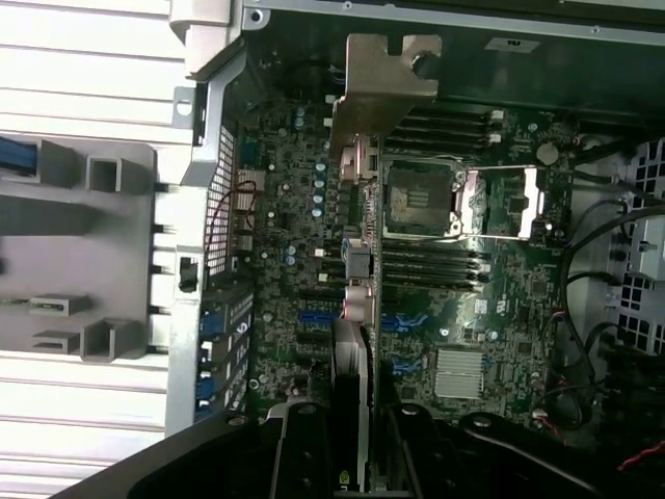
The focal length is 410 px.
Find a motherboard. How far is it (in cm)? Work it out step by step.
Location: (468, 300)
Edge pixels: (241, 257), (556, 266)
Span in pixels = sqrt((556 - 241)**2 + (266 - 257)**2) = 315 px
True span ~ 29.2 cm
Depth = focal length * true span / span in pixels = 410 * 29.2 / 315 = 38.0 cm
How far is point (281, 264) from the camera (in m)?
0.378
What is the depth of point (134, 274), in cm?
39.4
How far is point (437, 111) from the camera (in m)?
0.369
